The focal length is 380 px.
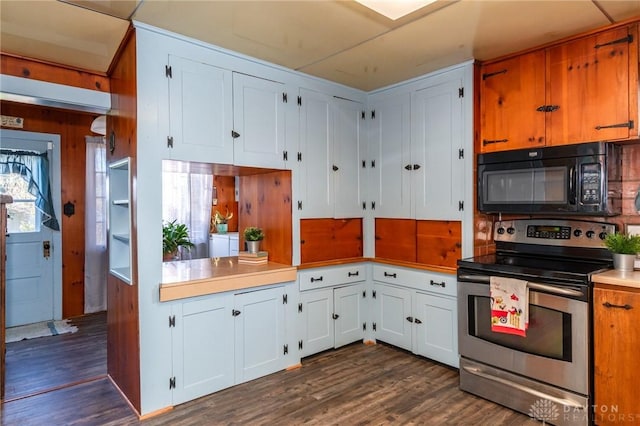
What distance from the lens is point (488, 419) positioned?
7.89 ft

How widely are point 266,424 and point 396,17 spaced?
2526 mm

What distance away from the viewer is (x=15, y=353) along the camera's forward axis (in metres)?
3.54

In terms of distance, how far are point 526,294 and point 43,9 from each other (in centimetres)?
332

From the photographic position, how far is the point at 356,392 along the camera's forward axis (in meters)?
2.76

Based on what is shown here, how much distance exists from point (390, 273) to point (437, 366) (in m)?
0.87

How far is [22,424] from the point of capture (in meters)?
2.35

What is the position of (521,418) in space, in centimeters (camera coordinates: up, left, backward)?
(-129, -127, -241)

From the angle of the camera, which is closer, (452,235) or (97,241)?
(452,235)

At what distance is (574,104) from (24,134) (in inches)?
213

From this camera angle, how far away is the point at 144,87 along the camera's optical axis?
7.95ft

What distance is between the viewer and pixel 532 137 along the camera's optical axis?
9.16 ft

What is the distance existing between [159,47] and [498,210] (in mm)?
2640

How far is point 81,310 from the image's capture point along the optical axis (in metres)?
4.78

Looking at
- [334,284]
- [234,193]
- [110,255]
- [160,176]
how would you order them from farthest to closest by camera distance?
[234,193]
[334,284]
[110,255]
[160,176]

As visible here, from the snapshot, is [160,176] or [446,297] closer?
[160,176]

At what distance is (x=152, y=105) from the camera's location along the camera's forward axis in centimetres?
246

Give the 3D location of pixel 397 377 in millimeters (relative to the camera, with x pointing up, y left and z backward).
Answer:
(-1285, -605, -2994)

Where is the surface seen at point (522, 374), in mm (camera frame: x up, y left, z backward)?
(-1043, -1308, -2477)

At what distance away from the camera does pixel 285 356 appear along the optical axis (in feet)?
10.2

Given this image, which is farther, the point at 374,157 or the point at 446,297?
the point at 374,157

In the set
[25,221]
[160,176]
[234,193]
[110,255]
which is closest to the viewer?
[160,176]

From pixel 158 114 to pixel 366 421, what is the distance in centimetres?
235
